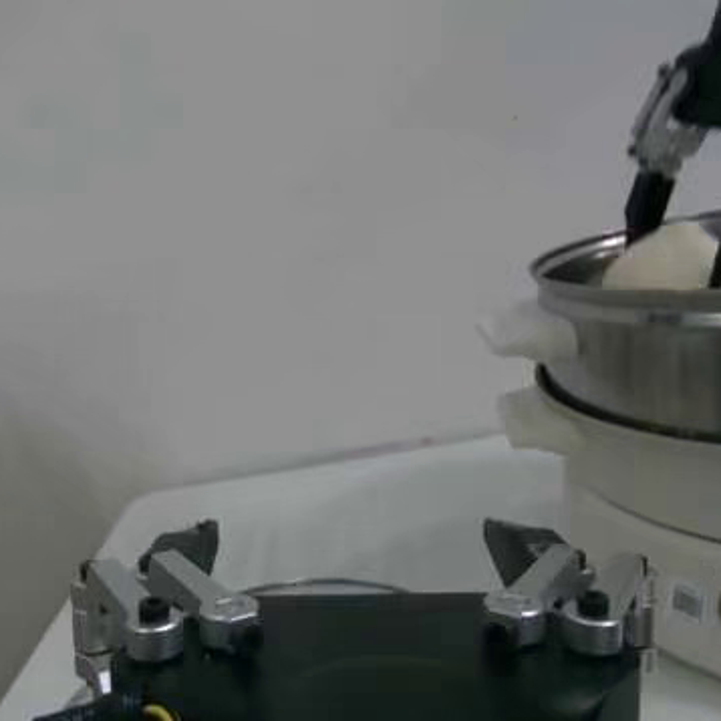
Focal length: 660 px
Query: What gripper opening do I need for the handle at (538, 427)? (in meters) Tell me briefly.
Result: From the image, the width of the handle at (538, 427) is estimated at 0.031 meters.
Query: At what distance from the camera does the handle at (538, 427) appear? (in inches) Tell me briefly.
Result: The handle at (538, 427) appears at a camera distance of 15.5 inches.
